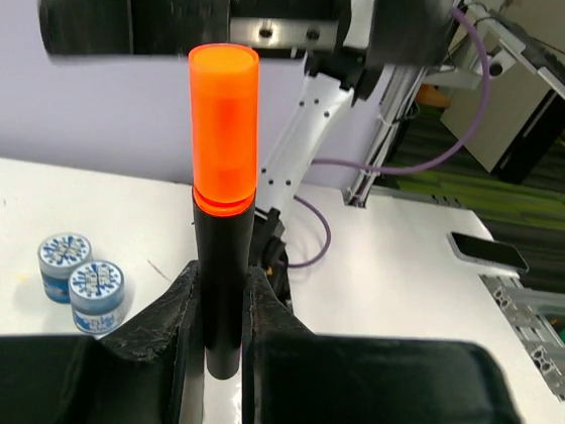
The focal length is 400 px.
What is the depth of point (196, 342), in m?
0.077
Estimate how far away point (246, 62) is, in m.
0.078
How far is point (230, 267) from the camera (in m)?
0.111
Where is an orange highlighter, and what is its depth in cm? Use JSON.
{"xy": [223, 70], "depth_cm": 7.5}
